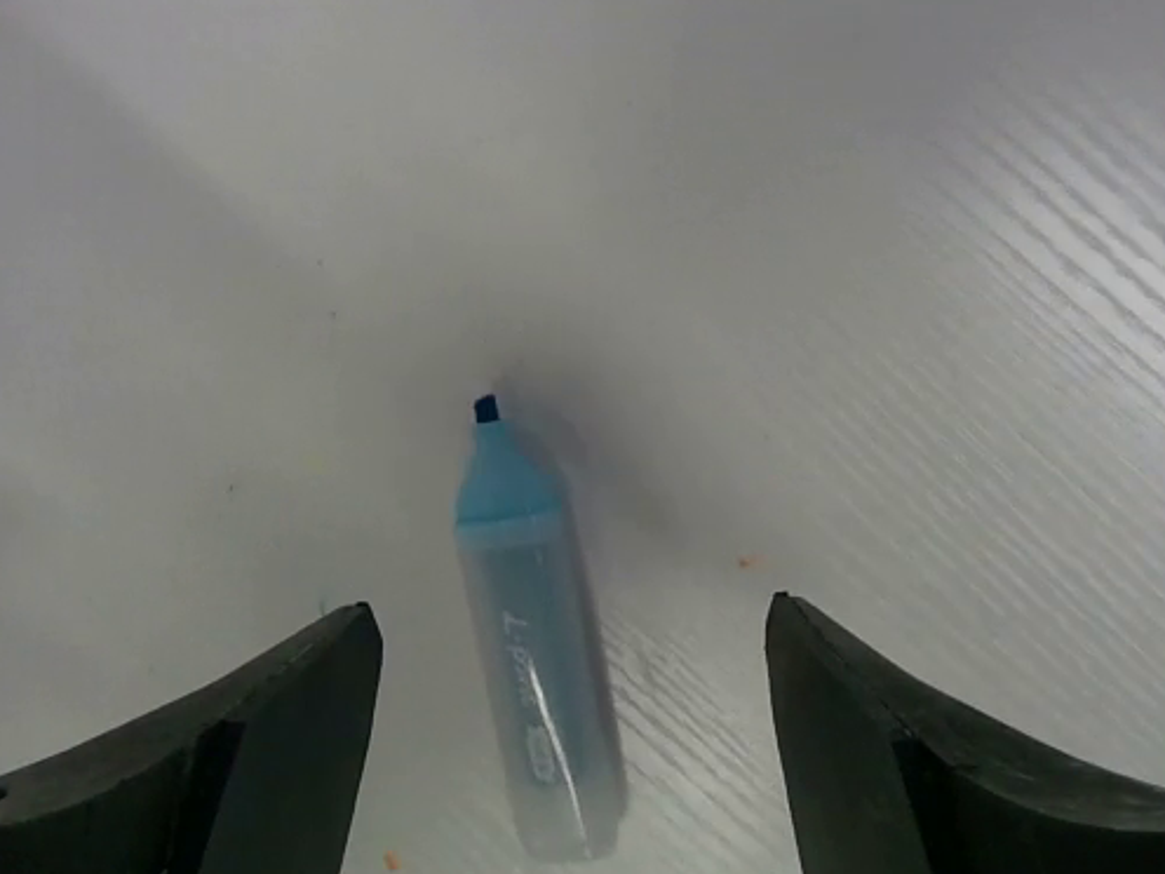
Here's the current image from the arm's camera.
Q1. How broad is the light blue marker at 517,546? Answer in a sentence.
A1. I'd say 1.0 in.

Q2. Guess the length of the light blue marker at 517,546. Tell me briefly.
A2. around 4.3 in

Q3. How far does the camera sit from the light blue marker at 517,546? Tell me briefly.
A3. 7.7 in, roughly.

